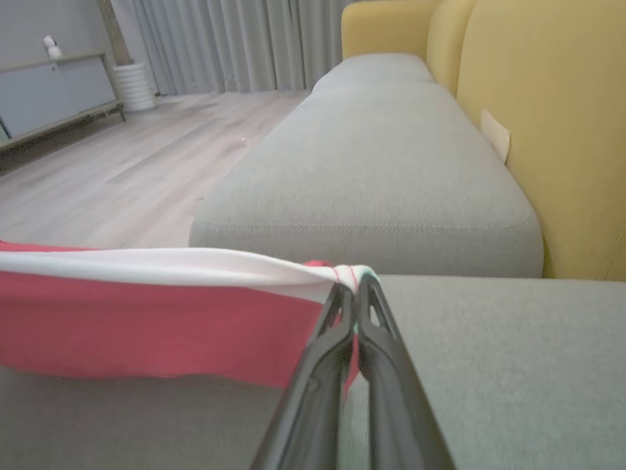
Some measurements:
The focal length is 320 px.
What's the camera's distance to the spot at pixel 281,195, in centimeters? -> Its depth is about 52.2cm.
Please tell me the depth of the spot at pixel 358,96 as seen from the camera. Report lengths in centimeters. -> Around 103.4cm.
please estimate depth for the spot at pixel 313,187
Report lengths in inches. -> I'd estimate 20.7in.
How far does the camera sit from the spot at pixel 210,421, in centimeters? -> About 19.1cm.
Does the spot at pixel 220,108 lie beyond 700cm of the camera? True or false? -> false
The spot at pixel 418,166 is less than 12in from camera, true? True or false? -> false
